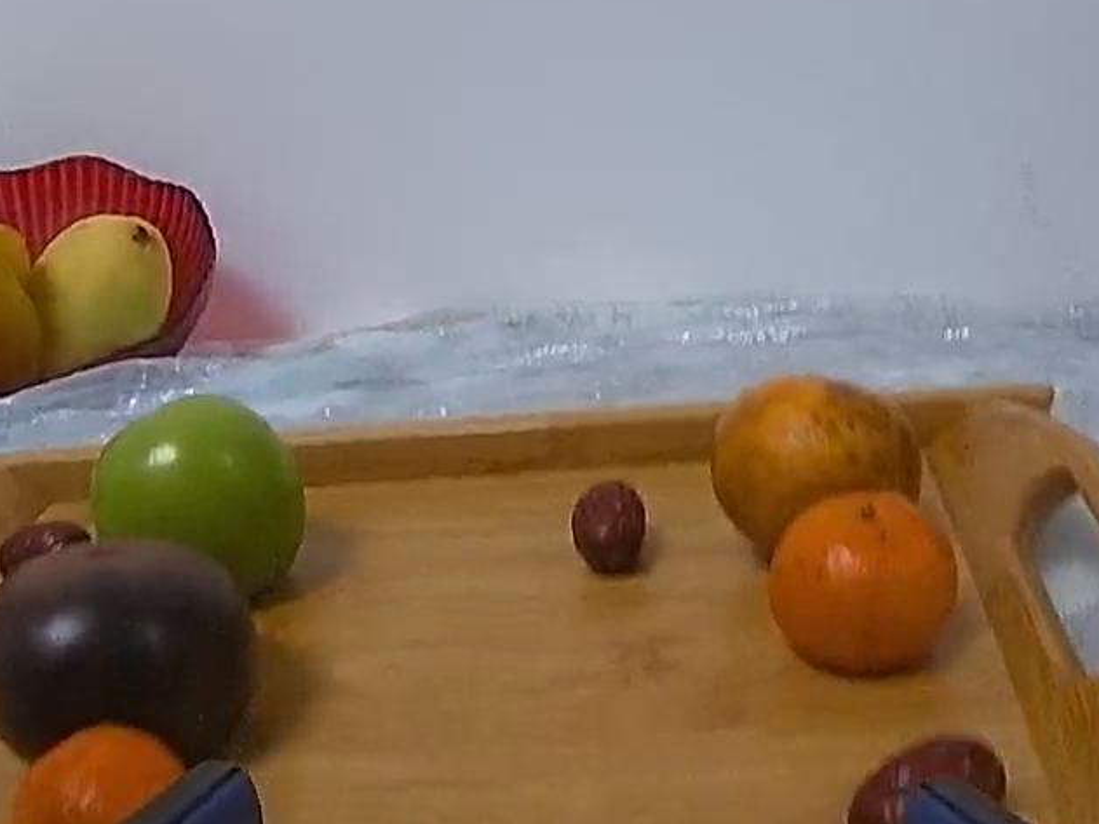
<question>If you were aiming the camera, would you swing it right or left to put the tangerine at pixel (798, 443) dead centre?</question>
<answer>right</answer>
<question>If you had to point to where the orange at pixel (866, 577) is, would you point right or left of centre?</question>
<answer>right</answer>
